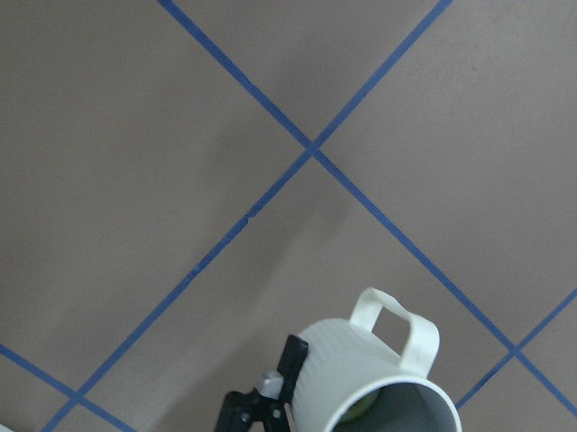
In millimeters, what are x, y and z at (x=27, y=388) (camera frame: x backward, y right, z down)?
(-473, -297, 193)

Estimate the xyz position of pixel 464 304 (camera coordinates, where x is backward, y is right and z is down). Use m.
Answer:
(-0.531, 0.222, 0.109)

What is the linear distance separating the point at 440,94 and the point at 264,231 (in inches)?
9.70

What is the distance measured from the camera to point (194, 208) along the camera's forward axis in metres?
0.453

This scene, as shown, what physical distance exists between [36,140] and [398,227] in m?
0.396

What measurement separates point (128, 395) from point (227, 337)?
0.135 metres

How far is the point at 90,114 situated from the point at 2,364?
11.63 inches

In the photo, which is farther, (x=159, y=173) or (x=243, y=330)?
(x=243, y=330)

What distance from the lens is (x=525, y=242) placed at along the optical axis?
522 mm

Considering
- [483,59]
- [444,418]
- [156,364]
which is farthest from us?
[156,364]

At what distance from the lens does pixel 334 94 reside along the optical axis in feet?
1.462

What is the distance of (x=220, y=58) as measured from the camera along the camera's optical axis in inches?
16.58

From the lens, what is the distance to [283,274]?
1.593ft

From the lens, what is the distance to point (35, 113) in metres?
0.409

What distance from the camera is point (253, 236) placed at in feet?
1.541

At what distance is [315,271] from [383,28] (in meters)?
0.274

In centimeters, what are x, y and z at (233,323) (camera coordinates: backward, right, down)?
(-49.1, -6.5, 12.3)

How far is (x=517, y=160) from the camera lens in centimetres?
49.4

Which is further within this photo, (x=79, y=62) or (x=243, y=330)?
(x=243, y=330)

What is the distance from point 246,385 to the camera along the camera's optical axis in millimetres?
512

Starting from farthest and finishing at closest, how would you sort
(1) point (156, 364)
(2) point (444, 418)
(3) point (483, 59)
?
(1) point (156, 364) > (3) point (483, 59) > (2) point (444, 418)

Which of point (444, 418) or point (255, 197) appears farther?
point (255, 197)

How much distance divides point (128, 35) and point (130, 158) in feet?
0.390
